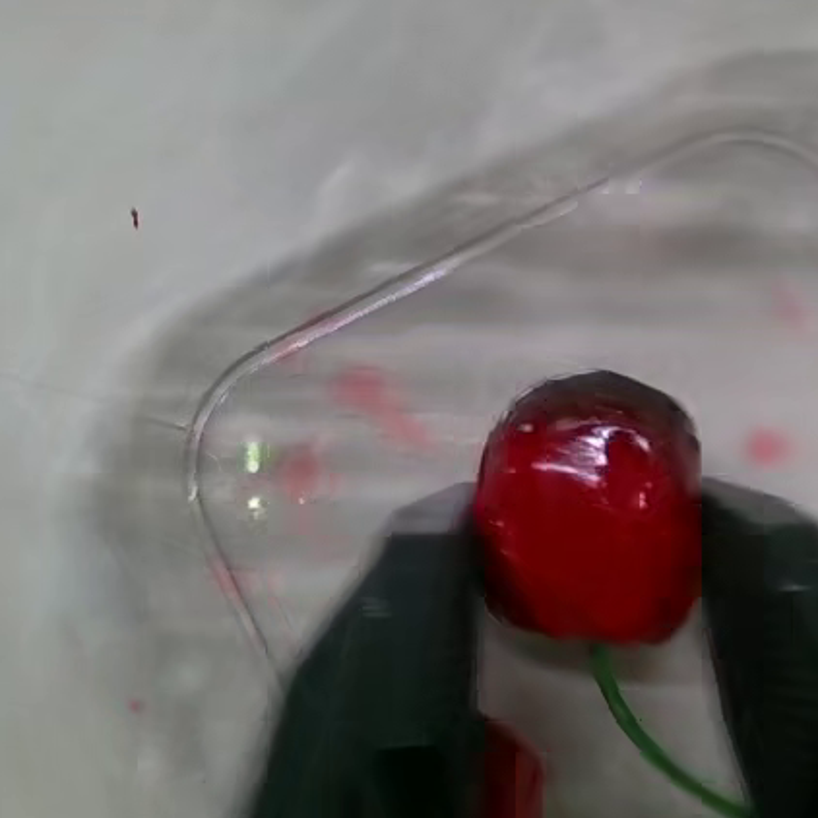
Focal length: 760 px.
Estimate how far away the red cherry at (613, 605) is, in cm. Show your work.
Real size ~ 2.3 cm
Opposite edges: (503, 620), (699, 594)
Apparent size = sqrt((699 - 503)**2 + (620 - 594)**2) = 198 px
Distance = focal length * real size / apparent size = 760 * 2.3 / 198 = 8.8 cm
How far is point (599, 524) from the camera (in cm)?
8.4
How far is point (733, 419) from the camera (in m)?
0.117
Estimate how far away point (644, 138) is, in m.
0.118
